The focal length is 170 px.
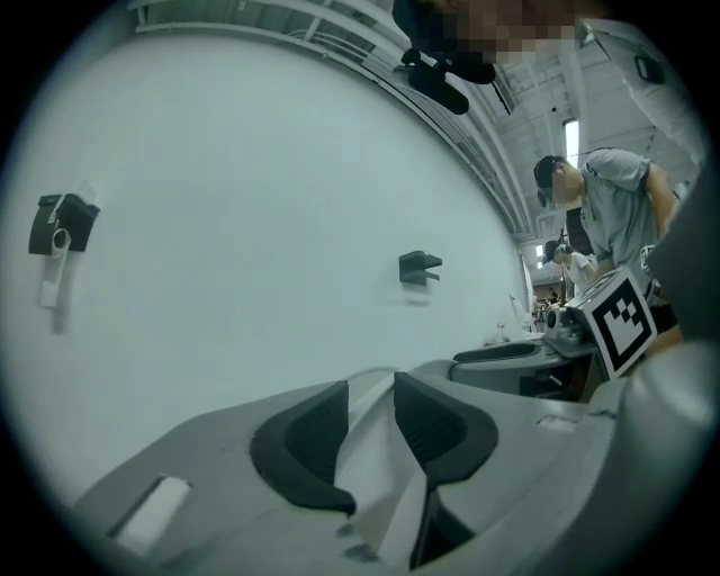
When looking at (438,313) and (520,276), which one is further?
(520,276)

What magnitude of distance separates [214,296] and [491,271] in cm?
188.6

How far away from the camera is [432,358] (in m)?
0.673

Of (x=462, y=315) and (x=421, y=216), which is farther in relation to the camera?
(x=462, y=315)

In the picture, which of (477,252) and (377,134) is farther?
(477,252)

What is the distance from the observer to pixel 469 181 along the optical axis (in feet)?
5.158

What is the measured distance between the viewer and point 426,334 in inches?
26.41

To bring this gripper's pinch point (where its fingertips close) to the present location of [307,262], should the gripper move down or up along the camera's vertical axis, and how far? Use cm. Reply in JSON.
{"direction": "up", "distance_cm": 12.3}

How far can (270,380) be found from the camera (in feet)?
1.083

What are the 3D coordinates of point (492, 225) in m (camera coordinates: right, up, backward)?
(1.624, 0.819, -1.819)

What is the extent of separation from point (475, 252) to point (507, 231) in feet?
9.237

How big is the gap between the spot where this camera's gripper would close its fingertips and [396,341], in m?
0.484

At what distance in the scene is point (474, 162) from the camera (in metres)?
1.575

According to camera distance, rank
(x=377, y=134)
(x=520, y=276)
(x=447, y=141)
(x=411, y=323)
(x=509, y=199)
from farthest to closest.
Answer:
(x=520, y=276)
(x=509, y=199)
(x=447, y=141)
(x=377, y=134)
(x=411, y=323)

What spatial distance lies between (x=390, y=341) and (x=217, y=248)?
0.554m

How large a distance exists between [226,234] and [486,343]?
1.501 metres

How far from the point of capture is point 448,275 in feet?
2.800

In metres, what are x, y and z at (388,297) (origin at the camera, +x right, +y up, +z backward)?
(0.078, -0.029, -0.575)

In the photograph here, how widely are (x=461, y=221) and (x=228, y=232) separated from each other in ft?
4.488

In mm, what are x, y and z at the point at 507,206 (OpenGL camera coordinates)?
(2382, 1390, -2191)

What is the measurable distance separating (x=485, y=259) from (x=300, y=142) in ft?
5.254

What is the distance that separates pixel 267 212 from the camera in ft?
1.244

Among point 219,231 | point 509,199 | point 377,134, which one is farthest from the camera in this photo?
point 509,199

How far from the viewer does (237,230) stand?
334 mm

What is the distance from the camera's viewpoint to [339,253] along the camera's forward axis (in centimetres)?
48.9

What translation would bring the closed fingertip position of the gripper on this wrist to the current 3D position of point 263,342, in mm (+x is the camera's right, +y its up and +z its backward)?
(-237, -67, -229)

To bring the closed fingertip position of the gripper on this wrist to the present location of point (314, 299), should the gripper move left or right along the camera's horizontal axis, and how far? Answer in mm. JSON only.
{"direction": "left", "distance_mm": 140}
